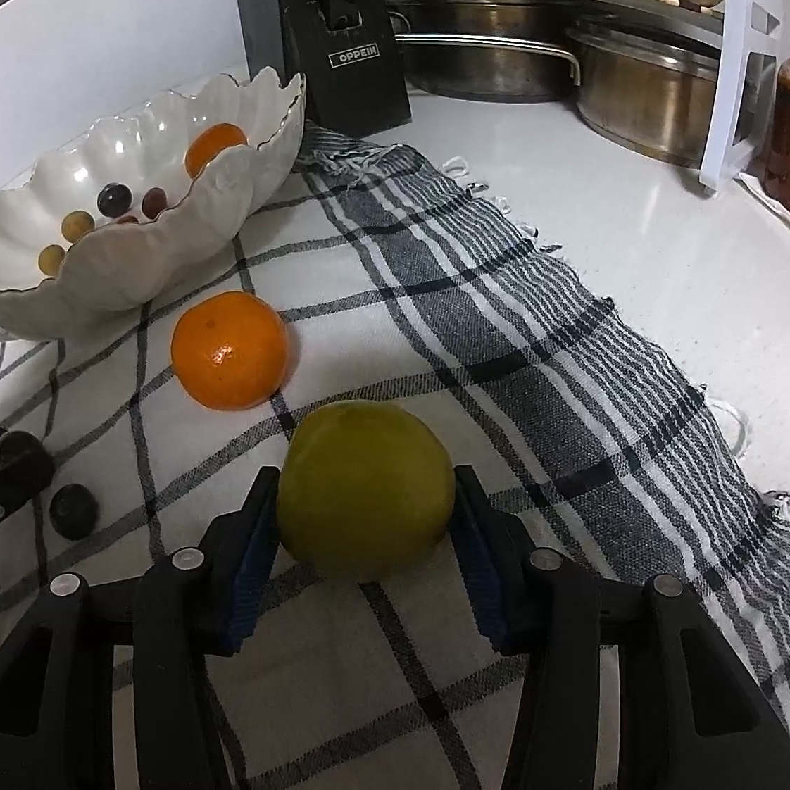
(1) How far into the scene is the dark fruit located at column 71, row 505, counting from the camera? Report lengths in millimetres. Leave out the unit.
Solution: 129
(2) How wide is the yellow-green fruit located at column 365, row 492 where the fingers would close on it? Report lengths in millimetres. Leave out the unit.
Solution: 41
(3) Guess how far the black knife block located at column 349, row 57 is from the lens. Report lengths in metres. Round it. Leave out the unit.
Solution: 0.27
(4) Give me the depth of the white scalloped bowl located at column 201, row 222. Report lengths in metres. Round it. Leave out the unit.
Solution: 0.17
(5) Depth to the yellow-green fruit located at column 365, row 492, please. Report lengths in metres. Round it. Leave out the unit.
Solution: 0.09
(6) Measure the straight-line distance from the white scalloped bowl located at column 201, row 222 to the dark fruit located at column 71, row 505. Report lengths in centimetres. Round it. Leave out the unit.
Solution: 13
